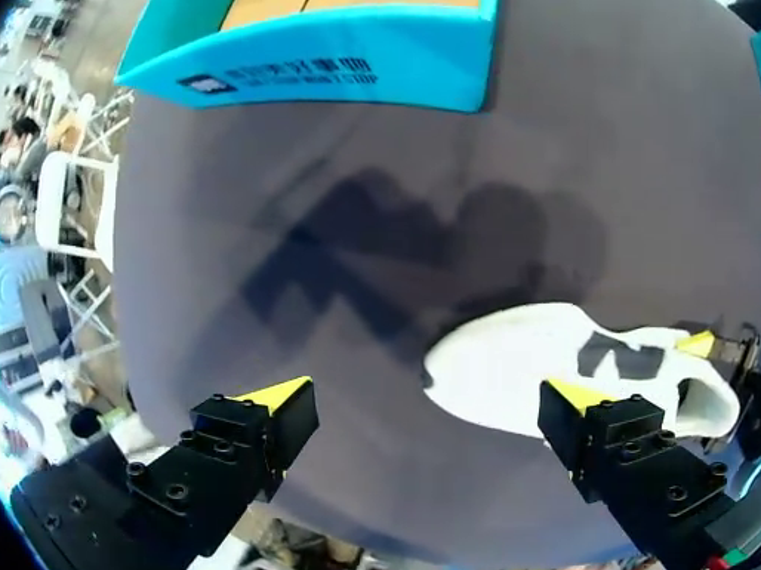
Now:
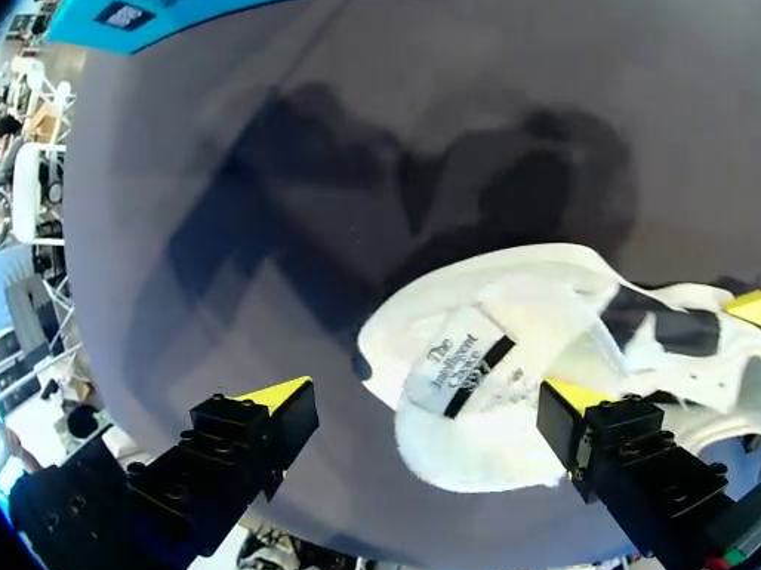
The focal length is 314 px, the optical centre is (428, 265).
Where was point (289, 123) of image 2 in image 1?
[360, 202]
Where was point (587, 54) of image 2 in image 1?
[580, 157]
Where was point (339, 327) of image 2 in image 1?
[392, 353]
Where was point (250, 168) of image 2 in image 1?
[326, 231]
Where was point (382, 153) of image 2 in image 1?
[432, 233]
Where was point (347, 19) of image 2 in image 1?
[404, 121]
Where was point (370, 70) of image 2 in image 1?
[424, 168]
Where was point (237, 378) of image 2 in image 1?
hidden
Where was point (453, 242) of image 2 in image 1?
[478, 296]
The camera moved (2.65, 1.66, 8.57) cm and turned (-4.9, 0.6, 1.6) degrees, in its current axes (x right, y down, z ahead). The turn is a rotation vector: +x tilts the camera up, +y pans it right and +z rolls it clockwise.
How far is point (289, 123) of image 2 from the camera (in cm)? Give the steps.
In image 1: (360, 202)
Lens distortion: too large to triangulate
Estimated depth ≈ 17.6 cm
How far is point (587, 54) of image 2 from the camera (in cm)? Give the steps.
In image 1: (580, 157)
Lens distortion: too large to triangulate
Estimated depth ≈ 14.7 cm
